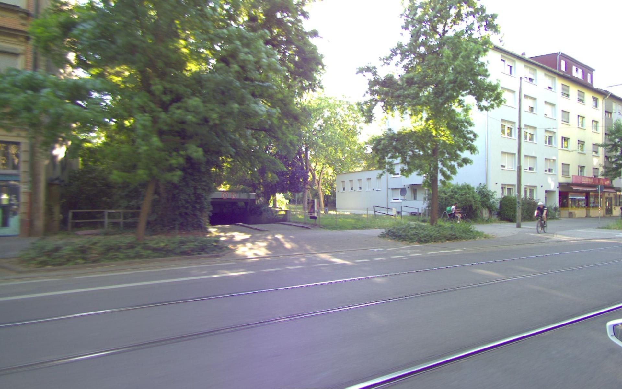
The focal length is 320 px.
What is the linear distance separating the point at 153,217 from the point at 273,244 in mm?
6480

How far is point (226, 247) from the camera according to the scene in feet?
35.5

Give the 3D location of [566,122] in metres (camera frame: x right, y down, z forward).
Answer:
(28.36, -8.01, 35.81)

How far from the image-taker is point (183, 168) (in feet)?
49.1

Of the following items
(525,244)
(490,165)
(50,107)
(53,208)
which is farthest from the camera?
(490,165)

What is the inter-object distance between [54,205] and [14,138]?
9.10 feet

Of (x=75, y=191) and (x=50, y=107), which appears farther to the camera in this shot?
(x=75, y=191)

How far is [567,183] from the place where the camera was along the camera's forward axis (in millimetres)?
34009

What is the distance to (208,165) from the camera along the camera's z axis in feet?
49.0

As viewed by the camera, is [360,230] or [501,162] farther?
[501,162]

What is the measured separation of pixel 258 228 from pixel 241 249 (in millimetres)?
6759

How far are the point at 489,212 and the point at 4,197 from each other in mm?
31198

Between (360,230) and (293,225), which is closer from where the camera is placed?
(360,230)

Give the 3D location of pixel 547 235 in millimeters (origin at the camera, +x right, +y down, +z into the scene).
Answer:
(11189, 1767, 15208)

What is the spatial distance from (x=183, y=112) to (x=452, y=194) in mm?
21332

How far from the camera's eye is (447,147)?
46.5 ft

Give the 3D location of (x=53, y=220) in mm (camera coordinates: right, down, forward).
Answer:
(-10840, 963, 13325)

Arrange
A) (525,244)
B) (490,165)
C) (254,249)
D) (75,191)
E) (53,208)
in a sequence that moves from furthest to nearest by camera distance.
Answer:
(490,165) > (75,191) > (53,208) > (525,244) > (254,249)

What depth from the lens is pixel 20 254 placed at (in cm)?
854

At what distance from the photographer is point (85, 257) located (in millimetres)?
8580

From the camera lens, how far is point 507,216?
2639 centimetres

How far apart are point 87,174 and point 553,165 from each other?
41.1 meters

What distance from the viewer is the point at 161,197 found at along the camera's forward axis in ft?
48.7
